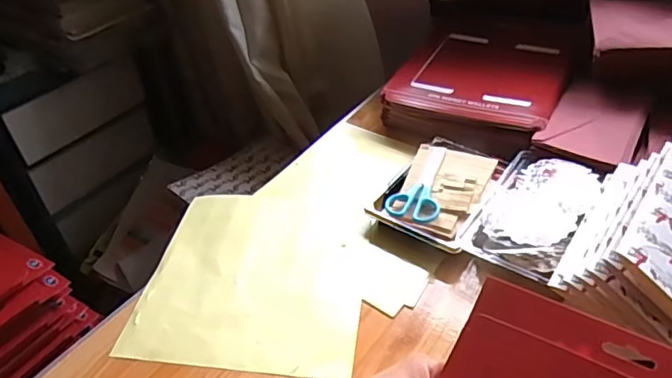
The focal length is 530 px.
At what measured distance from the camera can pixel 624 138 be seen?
579 millimetres

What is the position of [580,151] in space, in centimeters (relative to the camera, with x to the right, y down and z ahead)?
(26.5, -4.0, 57.1)

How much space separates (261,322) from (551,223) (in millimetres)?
285

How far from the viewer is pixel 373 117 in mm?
733

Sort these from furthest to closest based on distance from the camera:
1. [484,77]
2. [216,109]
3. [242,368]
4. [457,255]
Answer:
[216,109] → [484,77] → [457,255] → [242,368]

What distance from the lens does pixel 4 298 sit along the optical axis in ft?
2.10

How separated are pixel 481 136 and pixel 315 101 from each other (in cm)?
56.6

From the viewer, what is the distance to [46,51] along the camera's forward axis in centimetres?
95.0

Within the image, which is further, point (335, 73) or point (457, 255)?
point (335, 73)

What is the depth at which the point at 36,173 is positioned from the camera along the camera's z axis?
1.04 m

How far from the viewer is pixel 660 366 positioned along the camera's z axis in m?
0.31

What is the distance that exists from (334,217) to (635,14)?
43.7 centimetres

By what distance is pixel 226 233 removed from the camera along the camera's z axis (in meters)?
0.57

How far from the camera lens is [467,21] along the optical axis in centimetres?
79.9

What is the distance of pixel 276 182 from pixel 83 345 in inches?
10.33

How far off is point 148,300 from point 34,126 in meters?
0.66

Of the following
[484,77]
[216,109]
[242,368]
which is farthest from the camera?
[216,109]

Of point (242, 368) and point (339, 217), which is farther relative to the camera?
point (339, 217)

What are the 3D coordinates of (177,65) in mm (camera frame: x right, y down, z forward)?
(-352, -275, 1170)

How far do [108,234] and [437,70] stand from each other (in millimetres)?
832

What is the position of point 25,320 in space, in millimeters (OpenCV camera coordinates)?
(-387, 163, 656)

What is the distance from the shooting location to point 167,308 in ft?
1.64

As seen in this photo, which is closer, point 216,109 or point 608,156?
point 608,156
